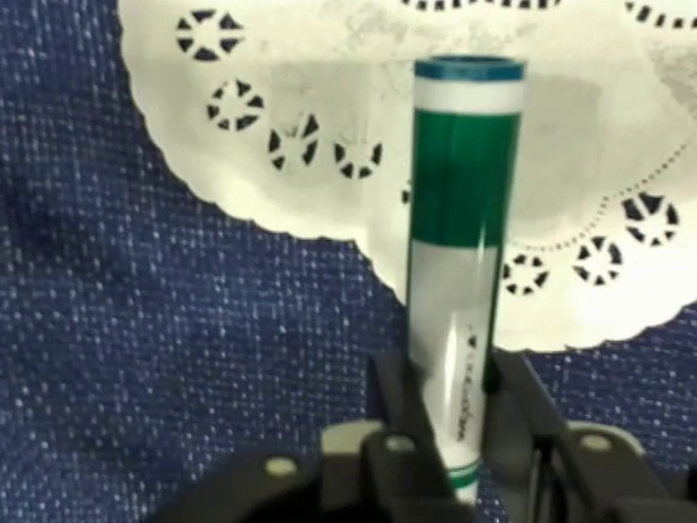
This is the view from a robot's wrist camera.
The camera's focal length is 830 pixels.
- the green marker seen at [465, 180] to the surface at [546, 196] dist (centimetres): 6.2
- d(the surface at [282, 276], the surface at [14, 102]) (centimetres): 7.7
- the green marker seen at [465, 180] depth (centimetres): 15.0
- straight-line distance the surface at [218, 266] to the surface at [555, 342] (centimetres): 8.9
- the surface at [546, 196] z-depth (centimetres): 20.5
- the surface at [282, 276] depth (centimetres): 21.4
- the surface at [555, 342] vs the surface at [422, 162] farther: surface at [555, 342]
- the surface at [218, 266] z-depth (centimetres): 21.3
